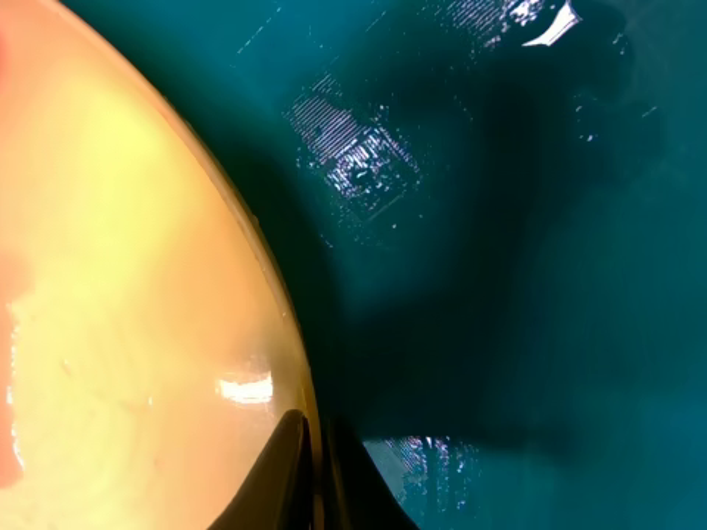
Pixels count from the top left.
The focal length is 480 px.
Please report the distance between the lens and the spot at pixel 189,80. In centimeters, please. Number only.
8.4

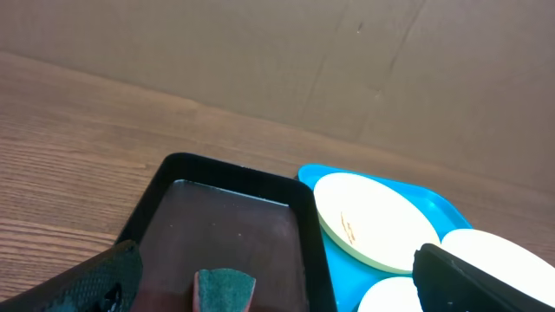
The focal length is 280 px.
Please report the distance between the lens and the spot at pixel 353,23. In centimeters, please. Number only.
54.7

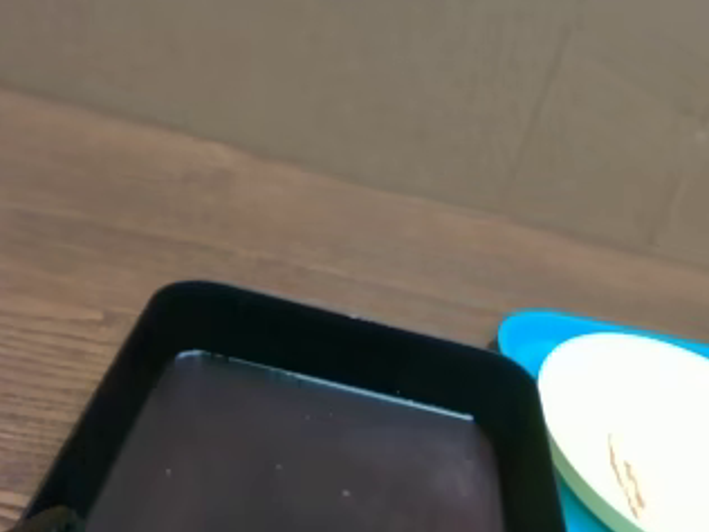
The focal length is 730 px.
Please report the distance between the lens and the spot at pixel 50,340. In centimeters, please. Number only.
36.4

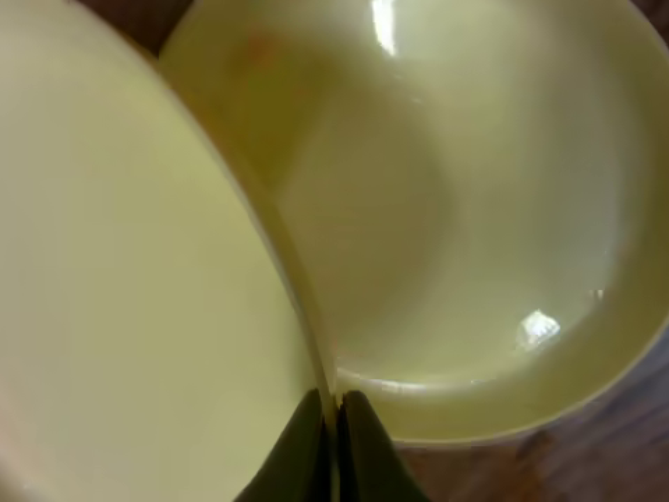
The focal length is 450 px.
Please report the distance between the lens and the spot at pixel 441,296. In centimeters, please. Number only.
17.9

